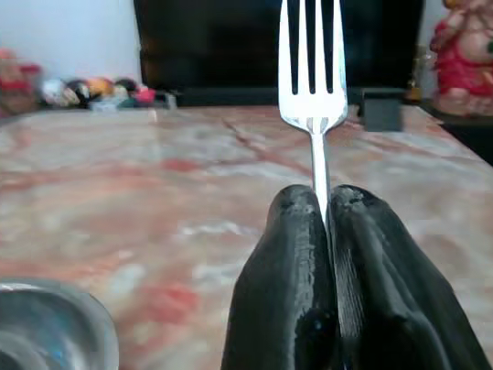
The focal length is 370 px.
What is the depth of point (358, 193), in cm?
8.8
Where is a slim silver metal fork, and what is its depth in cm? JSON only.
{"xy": [315, 114], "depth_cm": 12.4}
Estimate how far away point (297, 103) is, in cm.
12.8
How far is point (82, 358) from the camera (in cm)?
17.0
